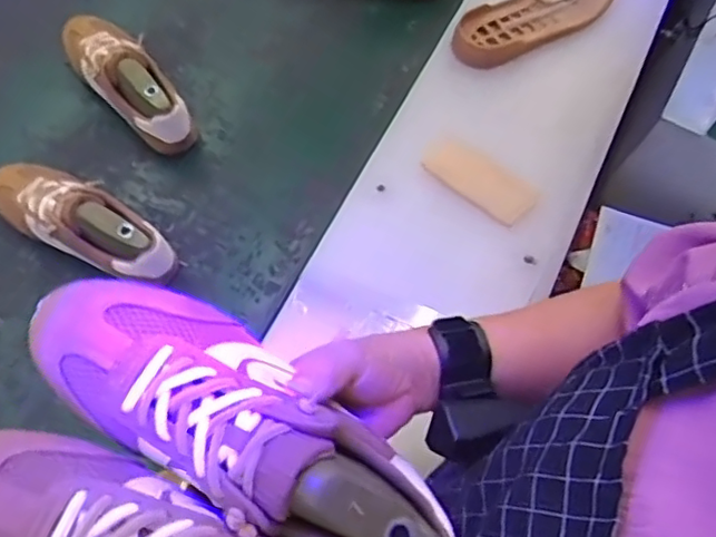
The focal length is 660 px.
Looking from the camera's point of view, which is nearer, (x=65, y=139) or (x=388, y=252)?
(x=388, y=252)

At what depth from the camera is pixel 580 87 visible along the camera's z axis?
2.973ft

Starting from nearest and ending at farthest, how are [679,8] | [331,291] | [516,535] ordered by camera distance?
1. [516,535]
2. [331,291]
3. [679,8]

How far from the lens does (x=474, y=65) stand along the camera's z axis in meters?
0.849

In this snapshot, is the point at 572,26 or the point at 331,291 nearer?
the point at 331,291

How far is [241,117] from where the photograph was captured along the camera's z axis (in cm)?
88.6

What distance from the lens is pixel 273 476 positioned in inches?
12.38

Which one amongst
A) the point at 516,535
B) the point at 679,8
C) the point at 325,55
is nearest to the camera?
the point at 516,535

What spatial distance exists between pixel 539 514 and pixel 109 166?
2.344 ft

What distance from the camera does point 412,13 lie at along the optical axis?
0.957 metres

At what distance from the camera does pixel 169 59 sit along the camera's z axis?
900 mm

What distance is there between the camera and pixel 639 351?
29.7 cm

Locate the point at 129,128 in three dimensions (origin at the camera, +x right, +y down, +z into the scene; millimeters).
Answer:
(-299, -183, 853)

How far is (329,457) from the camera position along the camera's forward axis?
327 millimetres

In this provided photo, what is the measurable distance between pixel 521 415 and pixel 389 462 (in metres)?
0.099

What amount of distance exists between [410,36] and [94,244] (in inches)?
20.46

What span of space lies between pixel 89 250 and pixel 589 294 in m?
0.526

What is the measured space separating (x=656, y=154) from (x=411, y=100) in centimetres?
42.9

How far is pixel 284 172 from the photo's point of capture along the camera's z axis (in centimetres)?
83.1

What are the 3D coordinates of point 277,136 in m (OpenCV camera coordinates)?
(-0.106, -0.174, 0.865)

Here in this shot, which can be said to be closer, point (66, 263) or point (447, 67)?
point (66, 263)

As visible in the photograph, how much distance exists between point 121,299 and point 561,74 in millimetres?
759

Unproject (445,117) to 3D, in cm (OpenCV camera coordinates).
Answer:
(10.8, -18.5, 81.1)
